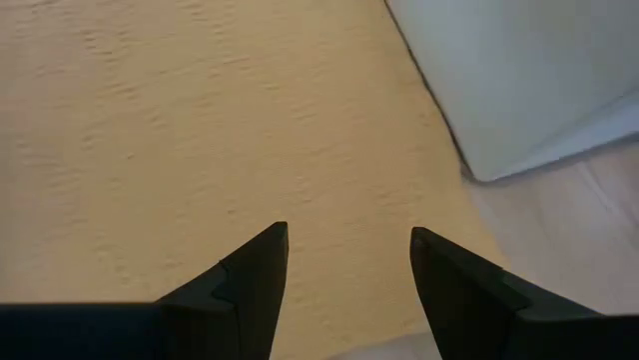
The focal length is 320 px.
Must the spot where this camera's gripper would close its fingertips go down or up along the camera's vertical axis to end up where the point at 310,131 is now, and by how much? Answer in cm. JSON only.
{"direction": "up", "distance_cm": 4.7}

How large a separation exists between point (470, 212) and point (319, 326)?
98mm

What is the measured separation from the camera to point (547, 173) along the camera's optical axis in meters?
0.18

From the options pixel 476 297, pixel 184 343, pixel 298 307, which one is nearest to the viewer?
pixel 184 343

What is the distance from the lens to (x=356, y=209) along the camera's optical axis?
17.0cm

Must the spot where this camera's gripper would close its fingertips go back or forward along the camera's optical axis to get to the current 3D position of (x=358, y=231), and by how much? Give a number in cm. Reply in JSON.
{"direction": "forward", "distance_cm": 5.7}

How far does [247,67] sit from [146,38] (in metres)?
0.07

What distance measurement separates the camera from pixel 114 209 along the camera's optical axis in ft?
0.55

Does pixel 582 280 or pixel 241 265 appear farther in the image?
pixel 582 280

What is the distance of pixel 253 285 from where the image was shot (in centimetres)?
6.6

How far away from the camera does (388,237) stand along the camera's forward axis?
6.54 inches

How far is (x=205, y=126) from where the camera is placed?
17.9cm

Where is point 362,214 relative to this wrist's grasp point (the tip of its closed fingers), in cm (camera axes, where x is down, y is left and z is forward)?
(-0.1, -1.2, 6.0)

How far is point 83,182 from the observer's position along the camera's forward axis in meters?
0.17

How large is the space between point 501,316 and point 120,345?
6.3 centimetres

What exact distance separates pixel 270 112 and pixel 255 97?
0.51 inches

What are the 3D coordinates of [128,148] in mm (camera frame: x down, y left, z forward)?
(-18, 104, 175)

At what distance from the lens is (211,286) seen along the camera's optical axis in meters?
0.06

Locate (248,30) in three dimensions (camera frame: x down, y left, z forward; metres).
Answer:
(-0.092, 0.043, 0.196)

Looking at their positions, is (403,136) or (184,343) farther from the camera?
(403,136)

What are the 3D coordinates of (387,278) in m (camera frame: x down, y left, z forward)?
(0.048, -0.034, 0.161)

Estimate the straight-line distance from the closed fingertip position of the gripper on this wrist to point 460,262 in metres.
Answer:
0.04

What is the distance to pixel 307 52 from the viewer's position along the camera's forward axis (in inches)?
7.57

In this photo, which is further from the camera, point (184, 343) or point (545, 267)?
point (545, 267)

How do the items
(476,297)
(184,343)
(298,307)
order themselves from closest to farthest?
(184,343), (476,297), (298,307)

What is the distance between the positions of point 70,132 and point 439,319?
0.669ft

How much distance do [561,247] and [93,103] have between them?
0.27 m
